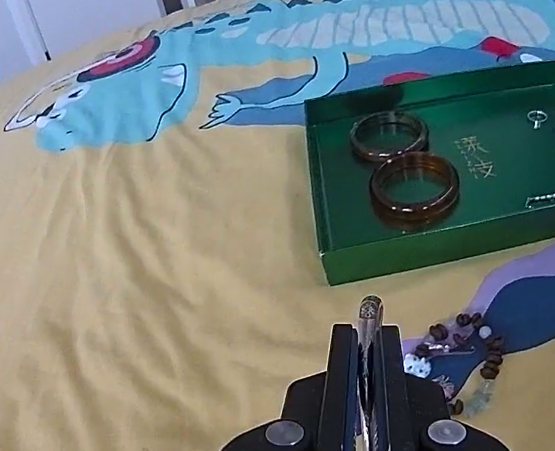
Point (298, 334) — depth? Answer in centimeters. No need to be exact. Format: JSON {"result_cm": 32}
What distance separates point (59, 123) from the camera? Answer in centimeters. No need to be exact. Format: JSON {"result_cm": 71}
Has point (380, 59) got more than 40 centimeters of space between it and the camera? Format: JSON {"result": true}
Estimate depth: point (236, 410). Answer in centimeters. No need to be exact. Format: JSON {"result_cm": 29}
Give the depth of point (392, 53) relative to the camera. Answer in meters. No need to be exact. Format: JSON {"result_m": 0.59}
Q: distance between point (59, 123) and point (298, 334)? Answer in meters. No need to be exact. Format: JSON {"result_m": 0.59}
